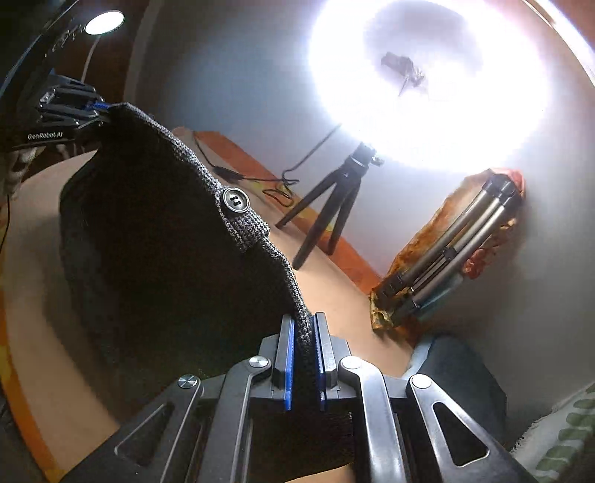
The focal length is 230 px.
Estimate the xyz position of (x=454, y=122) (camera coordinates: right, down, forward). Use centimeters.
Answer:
(22.4, -19.7, 23.4)

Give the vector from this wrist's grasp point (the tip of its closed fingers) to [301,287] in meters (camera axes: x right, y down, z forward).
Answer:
(0.001, 0.006, 0.202)

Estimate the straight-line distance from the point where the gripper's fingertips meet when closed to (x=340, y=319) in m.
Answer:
0.211

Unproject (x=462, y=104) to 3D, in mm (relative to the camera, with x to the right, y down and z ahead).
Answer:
(234, -220, 212)

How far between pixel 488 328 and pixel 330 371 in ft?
1.404

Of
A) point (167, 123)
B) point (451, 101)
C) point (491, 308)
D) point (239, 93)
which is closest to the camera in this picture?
point (451, 101)

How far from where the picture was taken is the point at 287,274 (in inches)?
4.46

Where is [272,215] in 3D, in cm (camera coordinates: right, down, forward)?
(-4.9, -7.5, 40.5)

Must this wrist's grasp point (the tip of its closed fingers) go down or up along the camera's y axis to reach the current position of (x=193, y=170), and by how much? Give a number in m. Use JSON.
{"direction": "up", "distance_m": 0.081}

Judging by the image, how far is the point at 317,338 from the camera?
93 mm

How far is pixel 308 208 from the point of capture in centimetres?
46.3

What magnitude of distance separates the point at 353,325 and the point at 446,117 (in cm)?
34.4

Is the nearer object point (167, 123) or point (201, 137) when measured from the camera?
point (201, 137)

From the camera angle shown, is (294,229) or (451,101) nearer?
(451,101)

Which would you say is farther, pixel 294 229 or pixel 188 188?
pixel 294 229

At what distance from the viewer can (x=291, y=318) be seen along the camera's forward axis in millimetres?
108

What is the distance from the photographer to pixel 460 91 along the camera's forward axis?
20.2cm

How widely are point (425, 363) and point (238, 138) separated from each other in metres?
0.635

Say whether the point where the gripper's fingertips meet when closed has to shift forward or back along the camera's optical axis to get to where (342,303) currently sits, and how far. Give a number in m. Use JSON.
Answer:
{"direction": "forward", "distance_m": 0.216}

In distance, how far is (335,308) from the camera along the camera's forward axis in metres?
0.334

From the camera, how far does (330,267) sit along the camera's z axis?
1.246 ft

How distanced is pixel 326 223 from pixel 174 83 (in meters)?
0.948

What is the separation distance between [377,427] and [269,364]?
42mm

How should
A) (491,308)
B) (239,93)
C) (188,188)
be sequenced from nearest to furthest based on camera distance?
(188,188)
(491,308)
(239,93)

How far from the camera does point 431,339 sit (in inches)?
13.40

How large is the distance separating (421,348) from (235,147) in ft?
1.989

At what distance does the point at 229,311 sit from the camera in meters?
0.132
